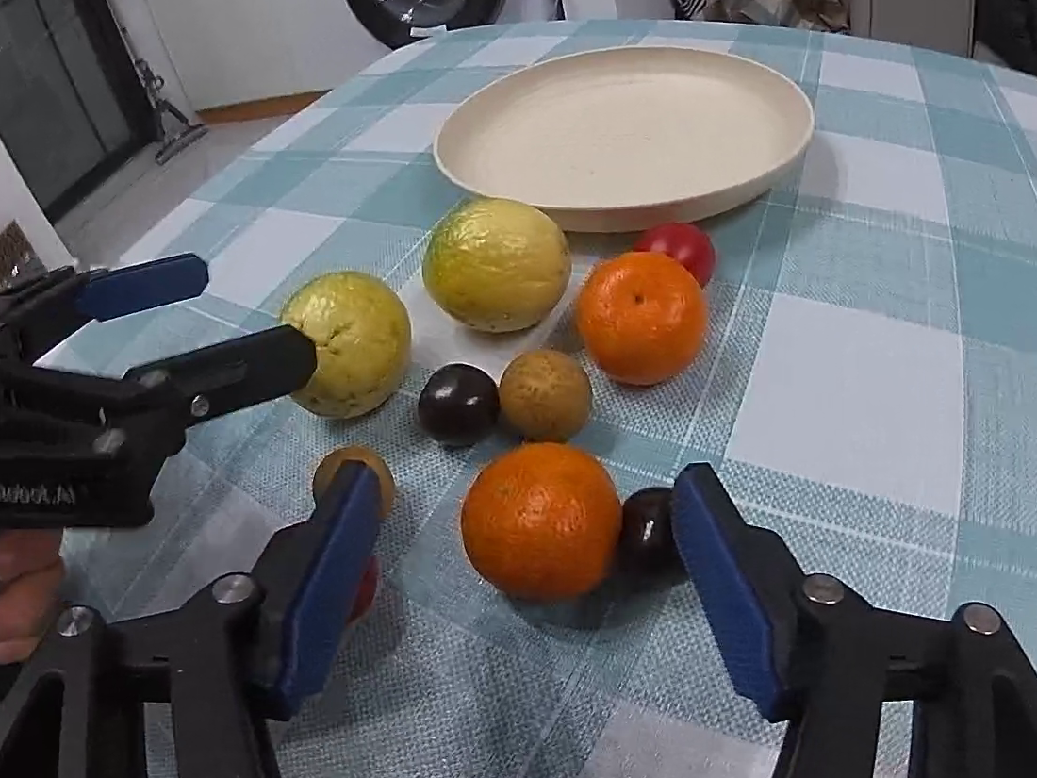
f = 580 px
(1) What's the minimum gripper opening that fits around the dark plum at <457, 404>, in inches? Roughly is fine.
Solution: 1 in
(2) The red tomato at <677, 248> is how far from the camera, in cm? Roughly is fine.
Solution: 19 cm
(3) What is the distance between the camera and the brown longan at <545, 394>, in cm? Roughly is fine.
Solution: 16 cm
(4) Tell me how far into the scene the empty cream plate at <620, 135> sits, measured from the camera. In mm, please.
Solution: 304 mm
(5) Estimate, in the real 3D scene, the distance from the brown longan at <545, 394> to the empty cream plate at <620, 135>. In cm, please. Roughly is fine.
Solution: 20 cm
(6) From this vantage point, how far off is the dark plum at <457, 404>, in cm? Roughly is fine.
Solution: 17 cm
